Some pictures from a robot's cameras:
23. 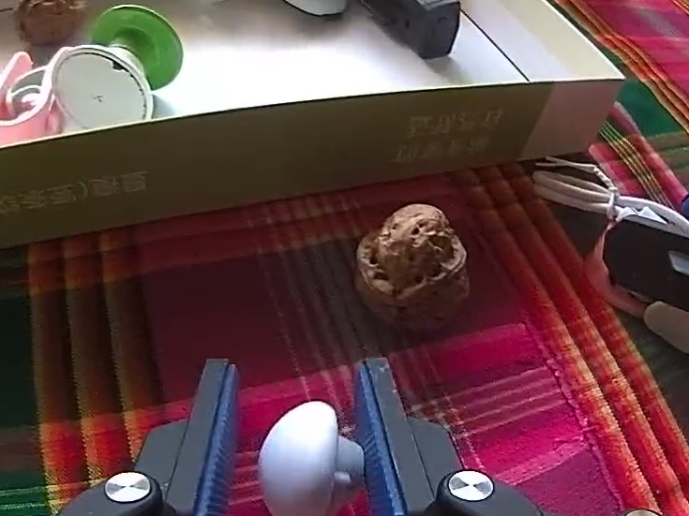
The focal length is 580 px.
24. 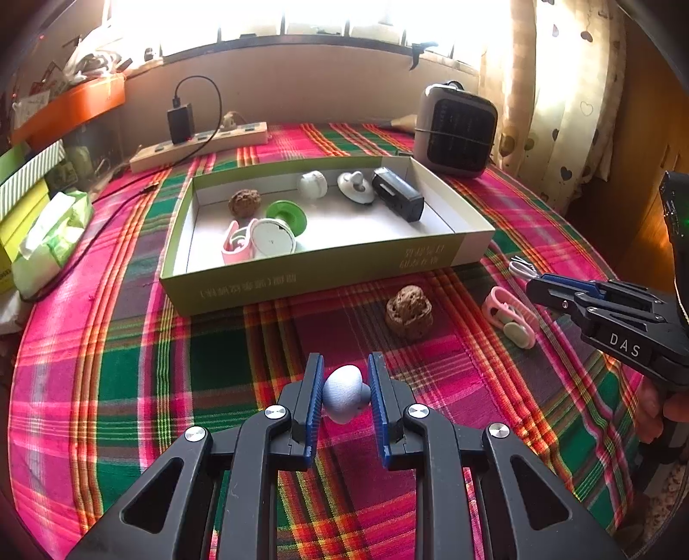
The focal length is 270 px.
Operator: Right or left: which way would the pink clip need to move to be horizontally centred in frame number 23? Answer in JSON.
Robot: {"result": "right"}
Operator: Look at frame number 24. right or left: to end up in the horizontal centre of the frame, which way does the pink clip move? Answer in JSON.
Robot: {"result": "left"}
